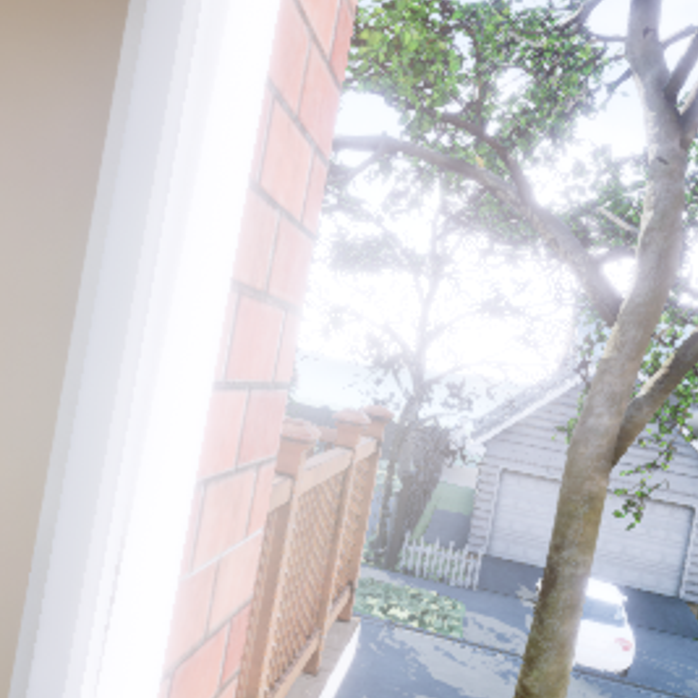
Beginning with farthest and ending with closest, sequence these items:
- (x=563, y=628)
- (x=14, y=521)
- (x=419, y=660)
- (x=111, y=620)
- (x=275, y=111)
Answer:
(x=419, y=660), (x=563, y=628), (x=14, y=521), (x=275, y=111), (x=111, y=620)

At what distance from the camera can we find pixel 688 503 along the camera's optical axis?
22815 mm

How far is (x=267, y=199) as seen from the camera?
1.11 metres

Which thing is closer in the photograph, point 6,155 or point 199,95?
point 199,95

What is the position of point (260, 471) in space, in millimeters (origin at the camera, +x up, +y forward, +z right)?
(-196, 1322, -148)

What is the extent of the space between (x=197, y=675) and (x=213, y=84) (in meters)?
0.80

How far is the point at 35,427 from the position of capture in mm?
1386

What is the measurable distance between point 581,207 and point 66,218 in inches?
601

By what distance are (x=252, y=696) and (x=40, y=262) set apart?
1527 mm

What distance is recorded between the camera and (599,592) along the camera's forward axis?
716 inches

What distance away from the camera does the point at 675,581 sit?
75.2 ft

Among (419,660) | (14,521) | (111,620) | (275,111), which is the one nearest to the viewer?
(111,620)

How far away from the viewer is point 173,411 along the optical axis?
0.85 metres

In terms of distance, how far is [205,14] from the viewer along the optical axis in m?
0.82

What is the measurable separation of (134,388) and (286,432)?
1.58 m

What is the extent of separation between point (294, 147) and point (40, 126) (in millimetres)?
511

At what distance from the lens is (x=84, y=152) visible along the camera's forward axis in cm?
139

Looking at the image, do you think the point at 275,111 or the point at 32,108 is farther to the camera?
the point at 32,108

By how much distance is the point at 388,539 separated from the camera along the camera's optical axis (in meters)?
22.2

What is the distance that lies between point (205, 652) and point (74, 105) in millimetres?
919

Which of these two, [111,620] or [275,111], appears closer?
[111,620]

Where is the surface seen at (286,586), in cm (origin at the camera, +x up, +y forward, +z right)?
(-76, 266, -21)

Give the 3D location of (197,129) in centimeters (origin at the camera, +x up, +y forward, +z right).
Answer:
(22, 84, -16)
